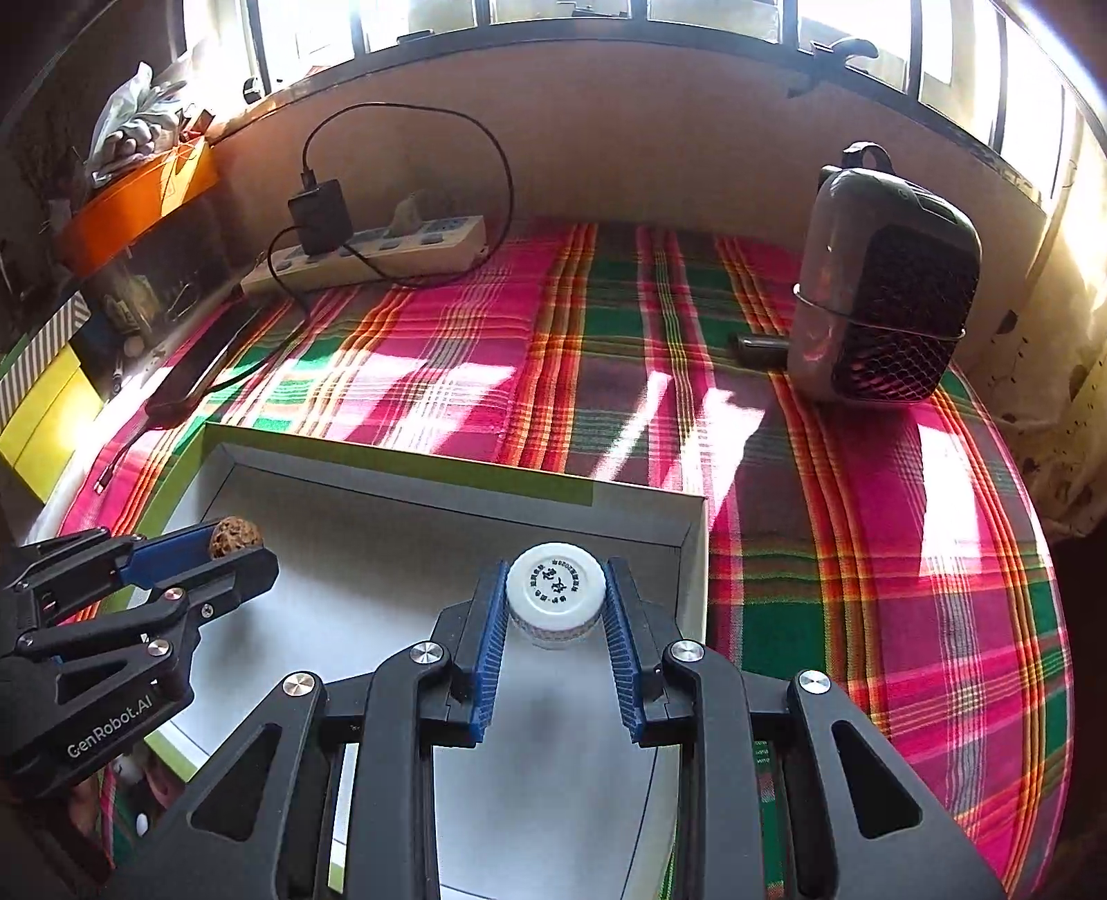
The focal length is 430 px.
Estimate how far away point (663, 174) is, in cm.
32.2
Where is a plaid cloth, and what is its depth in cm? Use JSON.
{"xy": [878, 548], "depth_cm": 14.8}
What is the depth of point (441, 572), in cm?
15.5
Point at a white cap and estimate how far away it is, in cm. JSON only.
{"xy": [555, 586], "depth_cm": 11.0}
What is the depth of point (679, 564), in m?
0.148
